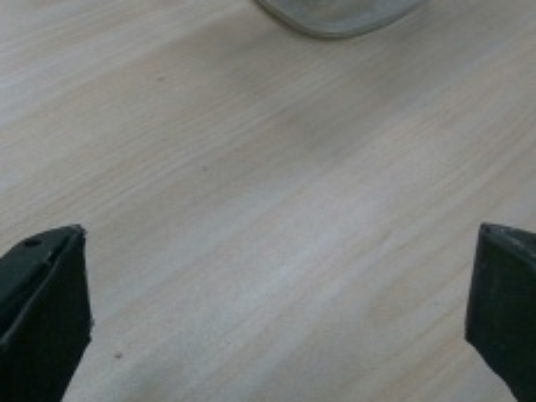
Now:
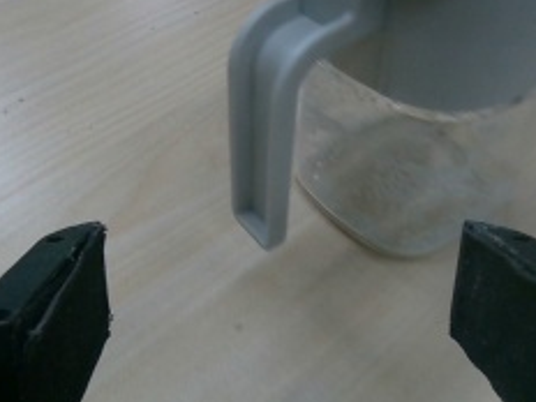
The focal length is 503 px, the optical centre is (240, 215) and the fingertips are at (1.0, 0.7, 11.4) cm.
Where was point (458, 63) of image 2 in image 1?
out of view
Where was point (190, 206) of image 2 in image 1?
out of view
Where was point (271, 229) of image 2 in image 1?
out of view
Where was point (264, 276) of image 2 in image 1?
[191, 43]
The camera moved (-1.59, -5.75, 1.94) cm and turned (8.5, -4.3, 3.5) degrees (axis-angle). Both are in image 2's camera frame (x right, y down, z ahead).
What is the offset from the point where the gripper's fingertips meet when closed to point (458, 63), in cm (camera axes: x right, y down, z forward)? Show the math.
Match in image 1: out of view, so can't triangulate
Depth by eye ≈ 12.9 cm
Right of the camera = (x - centre x) × depth / focal length = (458 - 240) × 12.9 / 503 = 5.6 cm
Down from the camera = (y - centre y) × depth / focal length = (63 - 215) × 12.9 / 503 = -3.9 cm
From the fingertips = (right, down, depth) - fingertips = (5.6, -3.9, 12.9) - (1.0, 0.7, 11.4) = (4.6, -4.6, 1.5) cm
Between the fingers? no
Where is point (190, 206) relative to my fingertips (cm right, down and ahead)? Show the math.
Match in image 1: out of view, so can't triangulate
Depth by eye ≈ 20.4 cm
Right of the camera = (x - centre x) × depth / focal length = (190 - 240) × 20.4 / 503 = -2.0 cm
Down from the camera = (y - centre y) × depth / focal length = (206 - 215) × 20.4 / 503 = -0.4 cm
From the fingertips = (right, down, depth) - fingertips = (-2.0, -0.4, 20.4) - (1.0, 0.7, 11.4) = (-3.0, -1.1, 9.0) cm
Between the fingers? no
